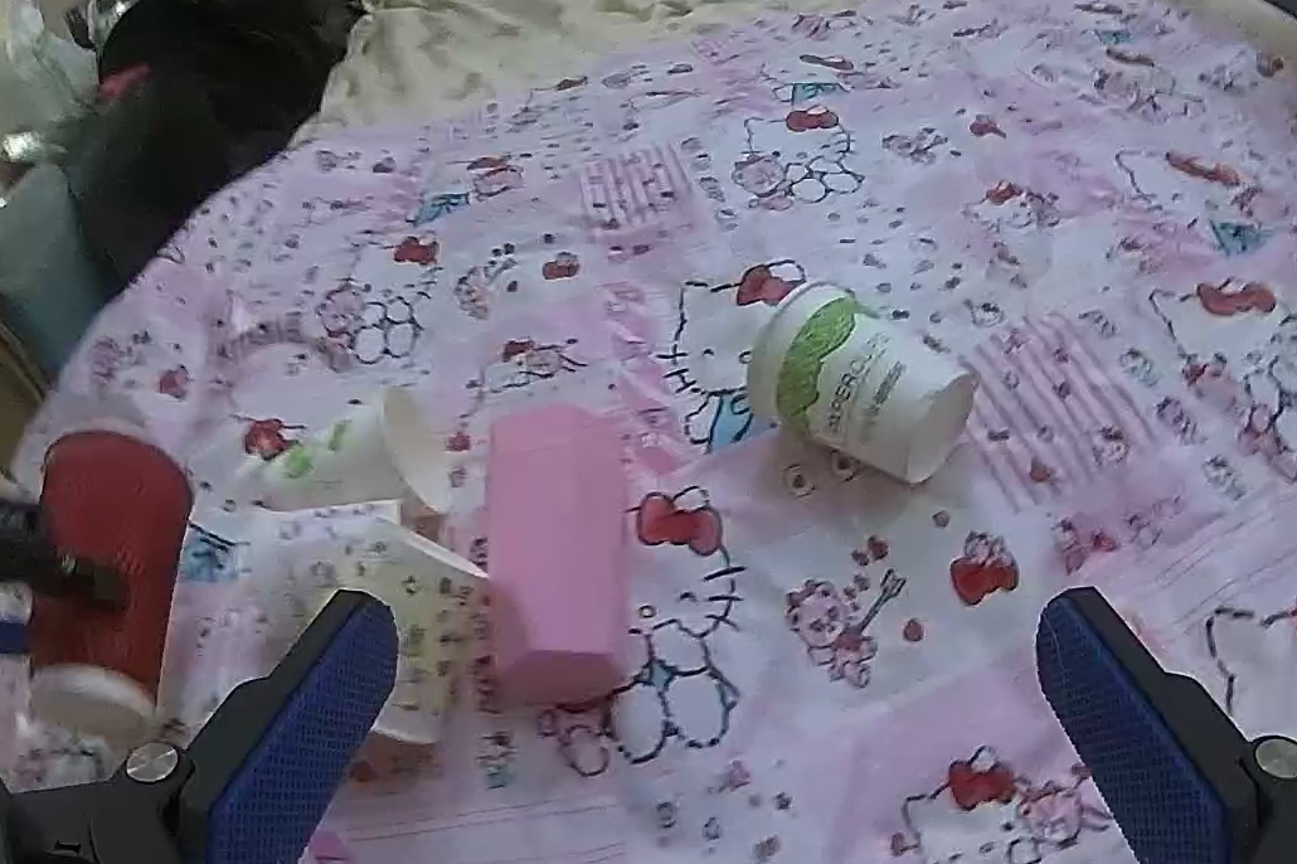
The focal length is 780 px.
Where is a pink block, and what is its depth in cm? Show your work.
Pixel: (557, 513)
Edge pixels: (487, 554), (623, 554)
Size in the image = 623 - 487 = 136 px
Physical size: about 5.4 cm
Distance from the camera = focal length * physical size / size in the image = 780 * 5.4 / 136 = 31.0 cm
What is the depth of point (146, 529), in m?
0.259
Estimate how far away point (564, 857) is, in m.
0.238
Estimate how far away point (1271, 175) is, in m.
0.436
